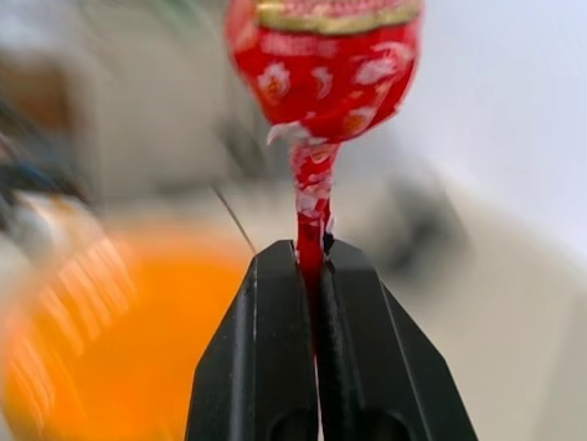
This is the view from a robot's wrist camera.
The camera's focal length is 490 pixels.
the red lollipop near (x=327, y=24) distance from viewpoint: 0.070 m
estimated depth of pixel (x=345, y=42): 0.071 m
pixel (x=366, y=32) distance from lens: 0.071 m
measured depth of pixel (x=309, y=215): 0.083 m
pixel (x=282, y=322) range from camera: 0.068 m
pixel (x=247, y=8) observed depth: 0.074 m
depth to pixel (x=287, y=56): 0.072 m
